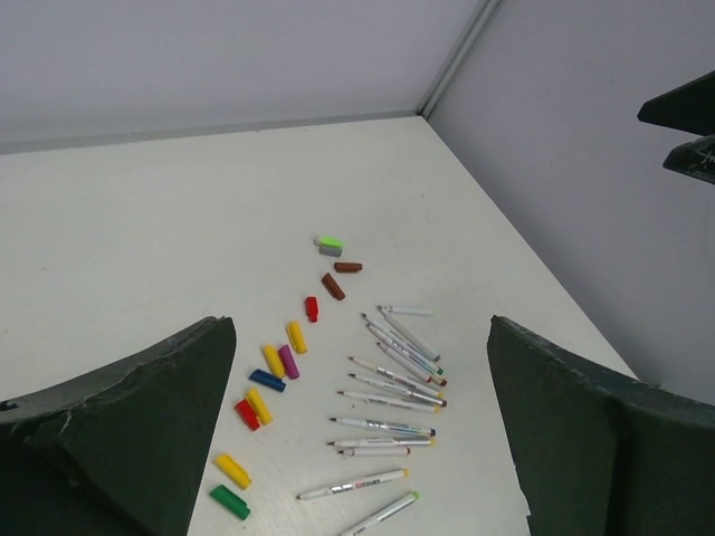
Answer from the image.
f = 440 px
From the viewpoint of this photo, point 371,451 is 0.496 meters away.
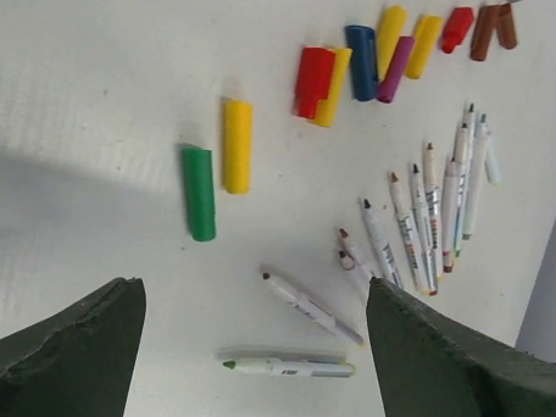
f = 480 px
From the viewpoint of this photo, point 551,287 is 0.737 meters away.
